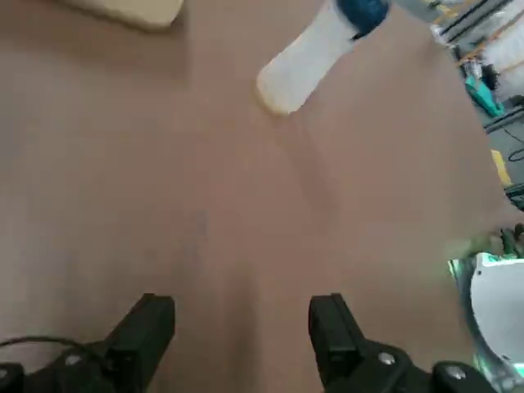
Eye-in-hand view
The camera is 29.0 cm above the table.
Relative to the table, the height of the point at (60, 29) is 0.0 cm.
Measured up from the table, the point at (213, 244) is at 0.0 cm.
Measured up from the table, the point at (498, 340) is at 2.8 cm.
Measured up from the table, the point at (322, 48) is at 11.4 cm.
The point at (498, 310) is 4.4 cm above the table.
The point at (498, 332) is 3.3 cm above the table.
